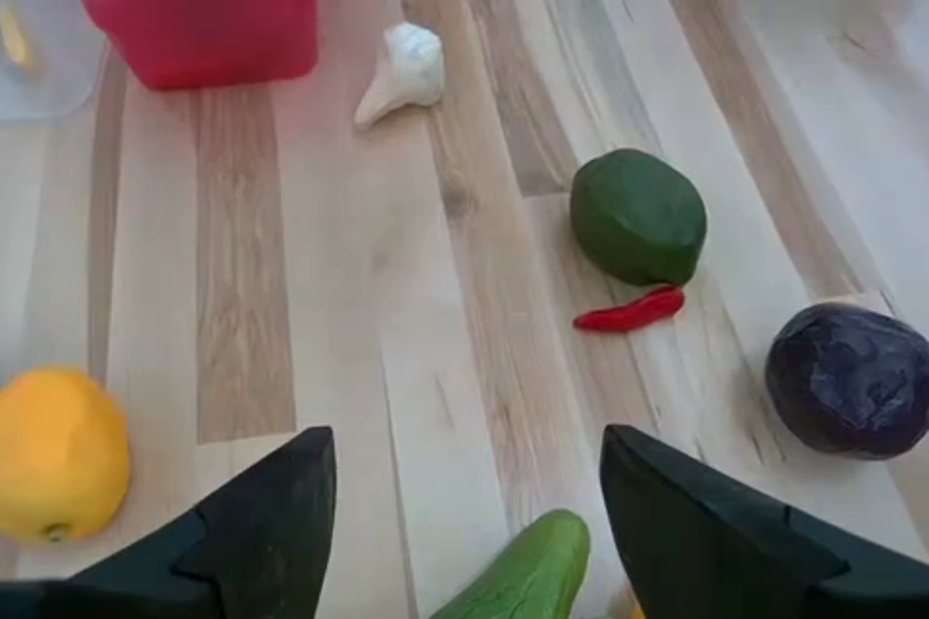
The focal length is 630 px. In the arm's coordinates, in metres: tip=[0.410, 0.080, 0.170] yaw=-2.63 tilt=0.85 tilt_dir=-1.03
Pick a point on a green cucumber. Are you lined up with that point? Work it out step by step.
Green cucumber: pixel (499, 606)
Where the gripper would land if lowered vertically: (455, 587)
Gap right in the image ≈ 0.015 m
Gap up in the image ≈ -0.011 m
Image right, in the arm's axes = (cos(yaw), sin(yaw)) = (cos(-2.63), sin(-2.63)) = (-0.872, -0.490)
Image up, in the arm's axes = (-sin(yaw), cos(yaw)) = (0.490, -0.872)
Move = gap right · image right + gap up · image up = 0.015 · (-0.872, -0.490) + (-0.011) · (0.490, -0.872) = (-0.018, 0.002) m
New position = tip + move = (0.410, 0.080) + (-0.018, 0.002) = (0.392, 0.082) m
Distance to move = √((-0.018)² + 0.002²) = 0.018 m
Lined up (within 0.02 m)? 0.018 < 0.02, so yes
